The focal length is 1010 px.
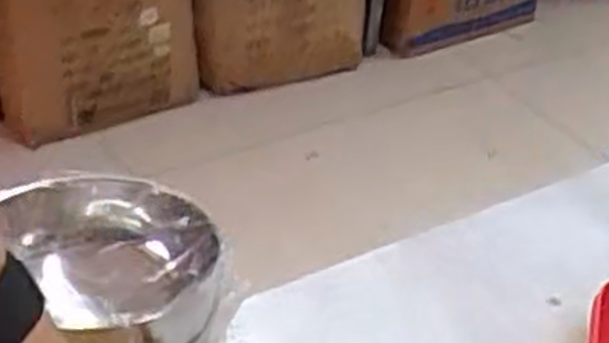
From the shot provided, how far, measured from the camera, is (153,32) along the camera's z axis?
1861 millimetres

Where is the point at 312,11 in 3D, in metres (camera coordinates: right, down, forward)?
(0.018, -0.322, 2.079)

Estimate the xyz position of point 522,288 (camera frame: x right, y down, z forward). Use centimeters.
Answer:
(18.4, 9.8, 83.5)

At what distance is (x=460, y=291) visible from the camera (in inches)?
32.66

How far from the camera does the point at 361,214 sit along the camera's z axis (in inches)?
73.47

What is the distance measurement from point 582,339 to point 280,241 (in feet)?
3.44

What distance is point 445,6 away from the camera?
212.7cm

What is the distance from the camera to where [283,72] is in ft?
6.92

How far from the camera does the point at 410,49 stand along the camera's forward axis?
220.8cm

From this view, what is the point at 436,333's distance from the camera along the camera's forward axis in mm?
790

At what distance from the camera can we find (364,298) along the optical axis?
81.3 centimetres

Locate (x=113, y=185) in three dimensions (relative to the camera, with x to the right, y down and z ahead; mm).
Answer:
(-122, 9, 650)

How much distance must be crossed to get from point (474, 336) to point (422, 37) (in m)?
1.46

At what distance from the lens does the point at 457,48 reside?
2.25 m
